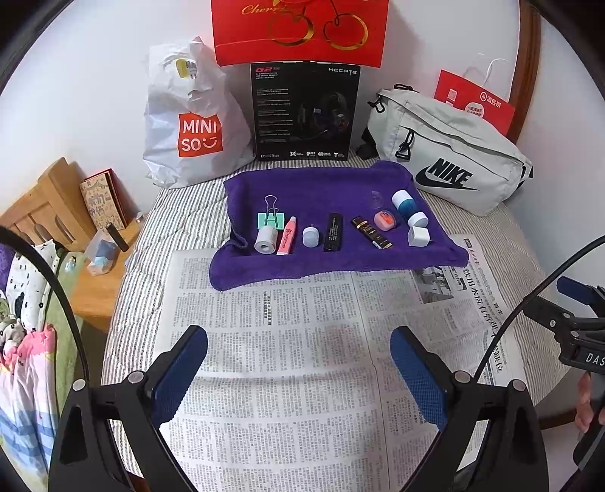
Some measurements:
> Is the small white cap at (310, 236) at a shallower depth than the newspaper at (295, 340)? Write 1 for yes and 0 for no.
0
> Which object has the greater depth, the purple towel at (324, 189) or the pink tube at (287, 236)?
purple towel
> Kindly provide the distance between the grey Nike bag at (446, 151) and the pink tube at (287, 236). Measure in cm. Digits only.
36.4
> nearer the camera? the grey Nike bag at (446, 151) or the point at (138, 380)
point at (138, 380)
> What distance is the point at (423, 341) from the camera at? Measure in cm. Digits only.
25.8
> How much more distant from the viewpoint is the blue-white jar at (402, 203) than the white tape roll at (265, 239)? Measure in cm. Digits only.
5.1
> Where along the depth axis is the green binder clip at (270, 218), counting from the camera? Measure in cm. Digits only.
35.6
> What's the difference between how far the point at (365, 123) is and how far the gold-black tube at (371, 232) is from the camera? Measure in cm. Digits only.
15.4
